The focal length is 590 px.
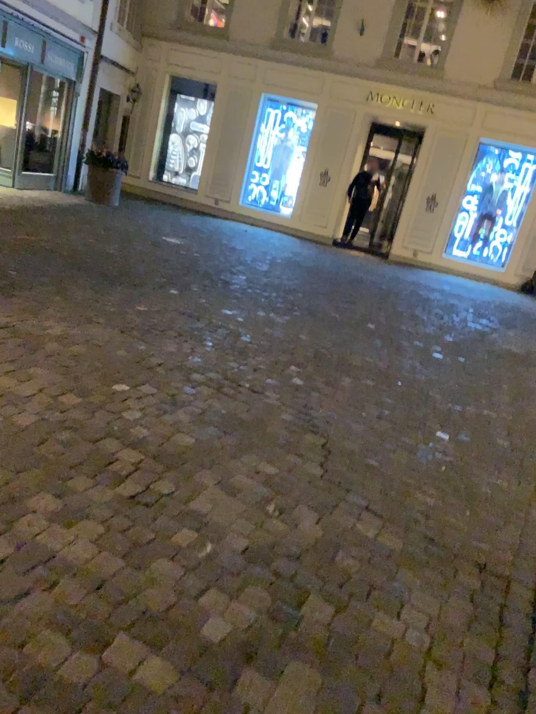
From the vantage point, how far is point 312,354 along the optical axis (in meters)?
4.51

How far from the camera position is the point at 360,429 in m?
3.41

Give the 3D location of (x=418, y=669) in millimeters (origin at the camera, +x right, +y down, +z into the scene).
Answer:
(450, 952, 1760)

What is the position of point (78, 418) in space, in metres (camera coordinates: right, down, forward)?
(-0.86, 0.31, 2.69)

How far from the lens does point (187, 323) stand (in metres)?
4.50

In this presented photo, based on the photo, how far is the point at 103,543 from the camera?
6.30 feet

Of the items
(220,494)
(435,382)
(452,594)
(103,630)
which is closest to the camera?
(103,630)

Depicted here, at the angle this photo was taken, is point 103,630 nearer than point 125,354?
Yes

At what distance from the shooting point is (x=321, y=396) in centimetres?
374

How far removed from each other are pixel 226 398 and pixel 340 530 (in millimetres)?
1204

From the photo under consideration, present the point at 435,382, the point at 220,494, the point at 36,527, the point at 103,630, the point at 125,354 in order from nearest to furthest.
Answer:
the point at 103,630, the point at 36,527, the point at 220,494, the point at 125,354, the point at 435,382

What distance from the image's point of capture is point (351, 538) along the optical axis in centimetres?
226

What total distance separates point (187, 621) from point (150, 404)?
1.46 m

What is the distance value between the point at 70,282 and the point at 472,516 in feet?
12.2

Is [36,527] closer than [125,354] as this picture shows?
Yes

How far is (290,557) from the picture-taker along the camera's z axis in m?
2.07

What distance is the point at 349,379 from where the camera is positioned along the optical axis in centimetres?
417

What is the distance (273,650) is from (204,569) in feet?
1.17

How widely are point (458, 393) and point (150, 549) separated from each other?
10.9 feet

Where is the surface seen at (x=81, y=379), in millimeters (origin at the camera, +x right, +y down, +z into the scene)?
(-972, 157, 3096)

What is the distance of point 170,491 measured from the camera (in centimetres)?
230

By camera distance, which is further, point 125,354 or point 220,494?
point 125,354

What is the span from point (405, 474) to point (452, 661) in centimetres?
118
